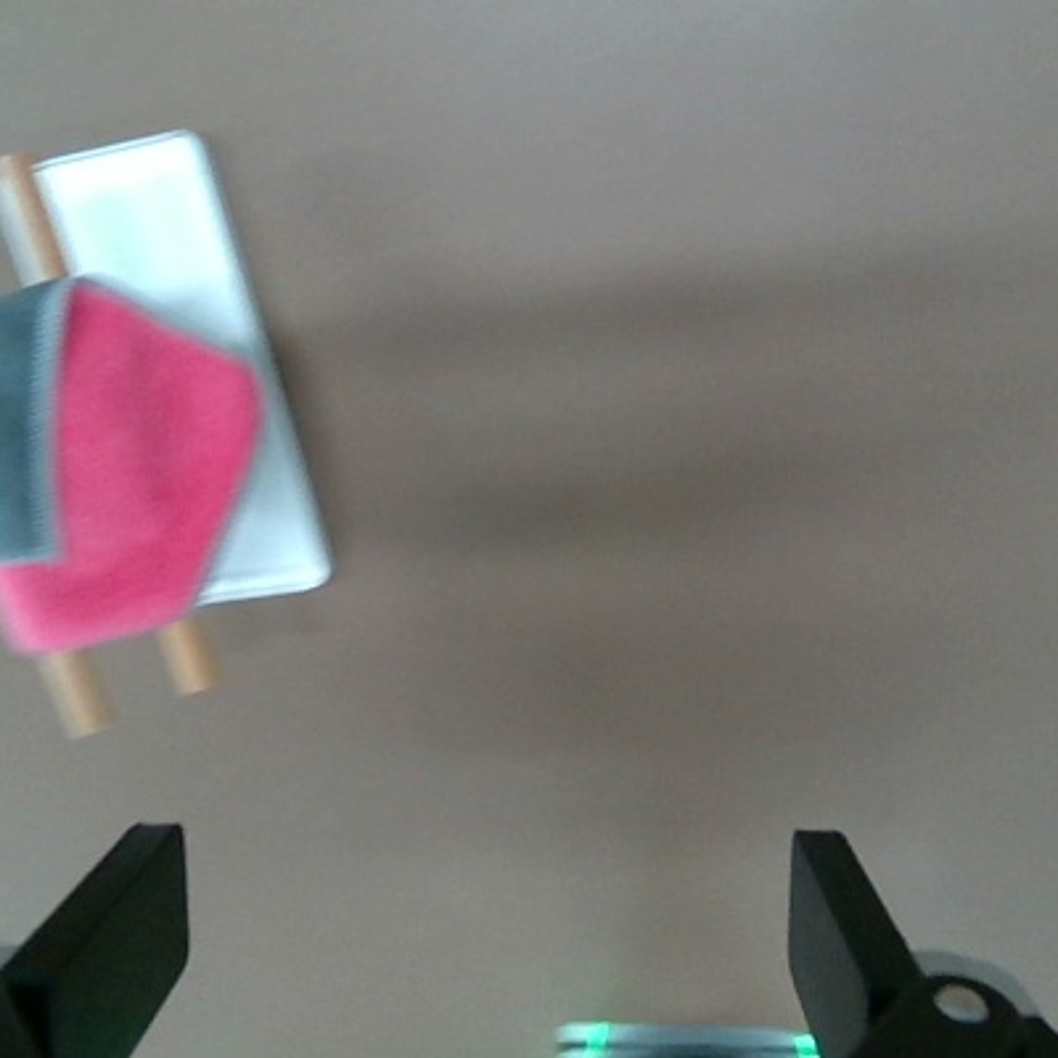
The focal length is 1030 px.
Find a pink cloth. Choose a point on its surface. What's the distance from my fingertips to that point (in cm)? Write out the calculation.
Where the fingertips would meet: pixel (494, 848), depth ~ 16.4 cm
Pink cloth: pixel (160, 411), depth ~ 43.9 cm
Ahead = object depth - fingertip depth = 43.9 - 16.4 = 27.5 cm
Right of the fingertips ~ -16.1 cm
Down from the fingertips ~ -8.4 cm
Distance = sqrt(ahead**2 + right**2 + down**2) = sqrt(27.5**2 + (-16.1)**2 + (-8.4)**2) = 33.0 cm
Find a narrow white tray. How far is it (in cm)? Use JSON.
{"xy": [136, 204], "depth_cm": 49.6}
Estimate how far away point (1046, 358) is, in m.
0.472
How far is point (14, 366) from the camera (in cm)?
39.5
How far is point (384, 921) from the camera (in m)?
0.641
